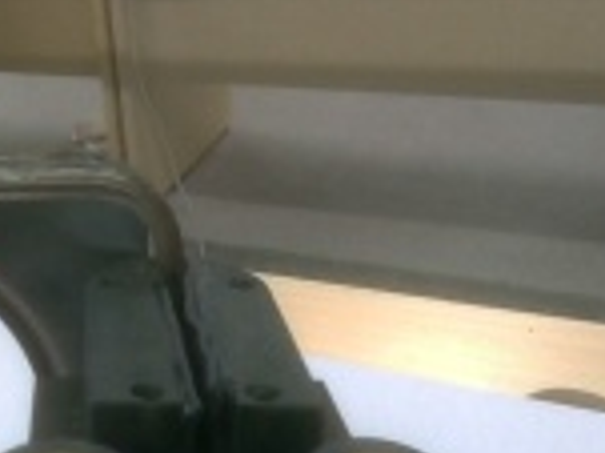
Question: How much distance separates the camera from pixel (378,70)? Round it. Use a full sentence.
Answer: In this image, the depth of pixel (378,70) is roughly 166 cm.

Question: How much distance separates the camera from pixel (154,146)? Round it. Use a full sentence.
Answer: In this image, the depth of pixel (154,146) is roughly 188 cm.

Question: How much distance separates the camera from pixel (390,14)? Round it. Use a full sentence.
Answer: In this image, the depth of pixel (390,14) is roughly 161 cm.

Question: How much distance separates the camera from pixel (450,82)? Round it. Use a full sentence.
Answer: In this image, the depth of pixel (450,82) is roughly 165 cm.

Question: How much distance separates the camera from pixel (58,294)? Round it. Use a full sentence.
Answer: In this image, the depth of pixel (58,294) is roughly 13 cm.

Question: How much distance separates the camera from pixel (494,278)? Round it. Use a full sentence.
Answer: In this image, the depth of pixel (494,278) is roughly 174 cm.

